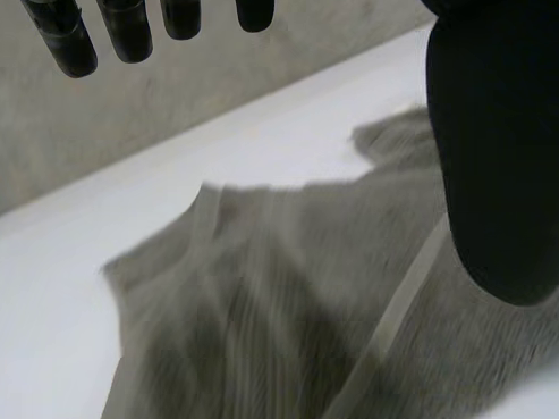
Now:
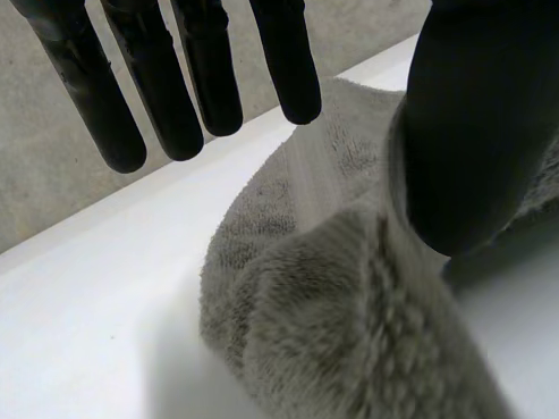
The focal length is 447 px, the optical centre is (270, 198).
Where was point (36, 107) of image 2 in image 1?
[38, 91]
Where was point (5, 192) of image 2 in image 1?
[8, 162]
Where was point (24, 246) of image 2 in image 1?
[23, 211]
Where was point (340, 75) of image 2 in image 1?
[310, 78]
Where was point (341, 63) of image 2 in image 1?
[313, 66]
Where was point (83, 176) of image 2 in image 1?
[76, 153]
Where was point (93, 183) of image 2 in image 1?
[85, 159]
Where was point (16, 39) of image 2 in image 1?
[22, 31]
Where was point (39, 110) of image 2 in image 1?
[40, 94]
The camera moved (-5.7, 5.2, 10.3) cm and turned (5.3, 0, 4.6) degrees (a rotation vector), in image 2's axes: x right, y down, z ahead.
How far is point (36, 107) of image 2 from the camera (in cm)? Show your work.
Same point in image 1: (38, 91)
Lens distortion: small
With the camera's turn undone = (38, 91) rotated by (-5.3, 0, -4.6) degrees = (36, 152)
Shift in y = 152 - 107 = 45 px
Pixels from centre = 152 - 198 = -46 px
Depth = (focal length * move down - pixels from centre * move ahead) / shift = (447 * 5.2 - (-46) * 10.3) / 45 = (2324.4 - (-473.8)) / 45 = 2798.2 / 45 = 62.2 cm
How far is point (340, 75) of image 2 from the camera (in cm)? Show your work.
Same point in image 1: (310, 78)
Lens distortion: small
With the camera's turn undone = (310, 78) rotated by (-5.3, 0, -4.6) degrees = (301, 119)
Shift in y = 119 - 75 = 44 px
Pixels from centre = 119 - 198 = -79 px
Depth = (focal length * move down - pixels from centre * move ahead) / shift = (447 * 5.2 - (-79) * 10.3) / 44 = (2324.4 - (-813.7)) / 44 = 3138.1 / 44 = 71.3 cm
